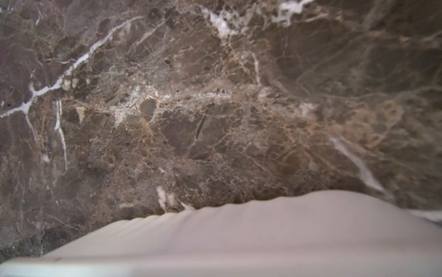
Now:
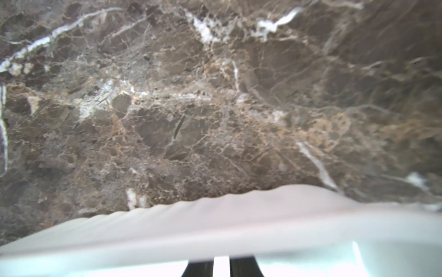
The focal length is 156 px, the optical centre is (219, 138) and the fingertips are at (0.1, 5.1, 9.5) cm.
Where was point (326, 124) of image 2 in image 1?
[368, 115]
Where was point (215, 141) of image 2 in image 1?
[237, 139]
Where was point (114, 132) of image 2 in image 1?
[144, 135]
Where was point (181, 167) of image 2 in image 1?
[204, 167]
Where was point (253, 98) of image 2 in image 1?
[277, 91]
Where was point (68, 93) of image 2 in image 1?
[105, 102]
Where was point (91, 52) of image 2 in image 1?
[120, 62]
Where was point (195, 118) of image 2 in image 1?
[215, 117]
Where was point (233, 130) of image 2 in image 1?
[255, 127]
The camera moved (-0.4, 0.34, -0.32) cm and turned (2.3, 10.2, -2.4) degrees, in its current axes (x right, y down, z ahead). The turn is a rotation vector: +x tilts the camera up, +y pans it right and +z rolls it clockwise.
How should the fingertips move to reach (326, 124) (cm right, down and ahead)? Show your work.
Match in image 1: (368, 115)
Lens distortion: small
With the camera's turn undone = (368, 115) rotated by (-2.3, -10.2, 2.4) degrees = (322, 129)
Disparity in y = 129 − 124 = 5 px, too small to triangulate
Depth by eye ≈ 9.5 cm
Right of the camera = (x − centre x) × depth ÷ focal length = (326 − 219) × 9.5 ÷ 156 = 6.5 cm
Down from the camera = (y − centre y) × depth ÷ focal length = (124 − 138) × 9.5 ÷ 156 = -0.9 cm
Offset = (right, down, depth) − fingertips = (6.5, -0.9, 9.5) − (0.1, 5.1, 9.5) = (6.4, -6.0, 0.0) cm
Is that point where the fingertips would close? no
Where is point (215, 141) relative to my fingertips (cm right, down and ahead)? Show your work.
Match in image 1: (237, 139)
Lens distortion: small
With the camera's turn undone = (237, 139) rotated by (-2.3, -10.2, 2.4) degrees = (209, 145)
Disparity in x = 209 − 215 = -6 px, too small to triangulate
Depth by eye ≈ 10.7 cm
Right of the camera = (x − centre x) × depth ÷ focal length = (215 − 219) × 10.7 ÷ 156 = -0.3 cm
Down from the camera = (y − centre y) × depth ÷ focal length = (141 − 138) × 10.7 ÷ 156 = 0.2 cm
Offset = (right, down, depth) − fingertips = (-0.3, 0.2, 10.7) − (0.1, 5.1, 9.5) = (-0.4, -4.9, 1.2) cm
Is that point where the fingertips would close? no
